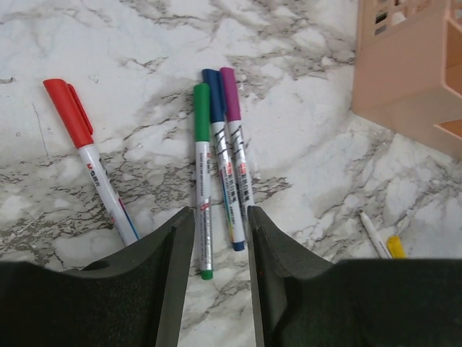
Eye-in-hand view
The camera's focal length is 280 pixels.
### With the camera turned upside down around its lens axis, which side of the yellow cap at <393, 243> would the purple-capped pen at <233, 112> be on, right or left?
Right.

### If you stood behind the lens, would the green-capped pen at <201, 90> be on your right compared to the yellow cap at <393, 243>?
No.

### Plotting raw top-origin pixel (x, y) centers on a standard y-up chart, which point sits nearer the chart's bottom, the purple-capped pen at <233, 112> or the yellow cap at <393, 243>?
The purple-capped pen.

